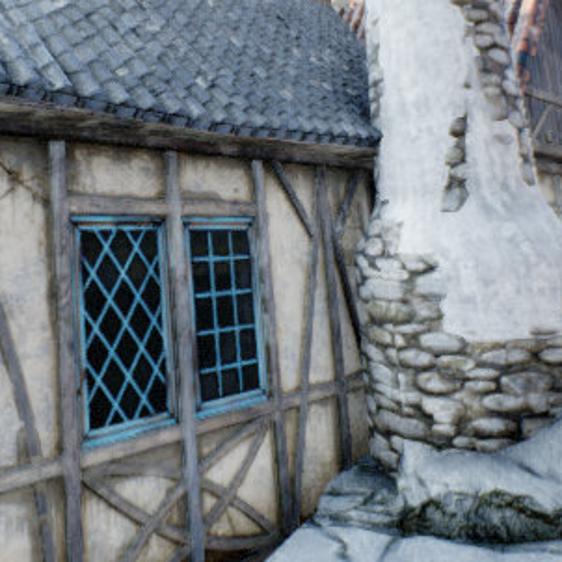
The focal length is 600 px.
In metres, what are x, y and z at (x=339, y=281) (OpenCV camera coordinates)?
(0.45, -0.03, 5.32)

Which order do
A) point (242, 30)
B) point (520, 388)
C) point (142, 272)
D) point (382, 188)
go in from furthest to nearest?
point (242, 30), point (382, 188), point (520, 388), point (142, 272)

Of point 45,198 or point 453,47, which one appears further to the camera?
point 453,47

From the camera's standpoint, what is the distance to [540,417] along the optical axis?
456 cm

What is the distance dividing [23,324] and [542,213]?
385 cm

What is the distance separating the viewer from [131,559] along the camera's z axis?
3.59m

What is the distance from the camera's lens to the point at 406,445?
4799 millimetres

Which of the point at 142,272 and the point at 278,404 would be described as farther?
the point at 278,404

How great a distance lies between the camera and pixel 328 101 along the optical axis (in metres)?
5.16

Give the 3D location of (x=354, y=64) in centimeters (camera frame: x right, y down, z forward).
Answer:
(82, -253, 691)

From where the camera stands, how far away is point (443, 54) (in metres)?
4.76

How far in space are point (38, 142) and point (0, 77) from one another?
70 cm

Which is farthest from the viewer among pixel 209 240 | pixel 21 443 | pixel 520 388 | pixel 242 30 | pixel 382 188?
pixel 242 30

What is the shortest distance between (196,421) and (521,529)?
2068 mm

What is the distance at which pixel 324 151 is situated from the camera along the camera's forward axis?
4.85m

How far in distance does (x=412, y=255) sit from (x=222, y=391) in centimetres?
173

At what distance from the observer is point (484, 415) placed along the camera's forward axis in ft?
14.9

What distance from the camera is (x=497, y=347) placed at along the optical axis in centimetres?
452

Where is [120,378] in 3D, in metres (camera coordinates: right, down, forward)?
(-0.99, 0.58, 3.58)

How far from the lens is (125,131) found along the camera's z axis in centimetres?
348

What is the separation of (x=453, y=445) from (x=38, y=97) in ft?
11.9

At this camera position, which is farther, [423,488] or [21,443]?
[423,488]

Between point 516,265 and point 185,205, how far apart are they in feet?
7.62
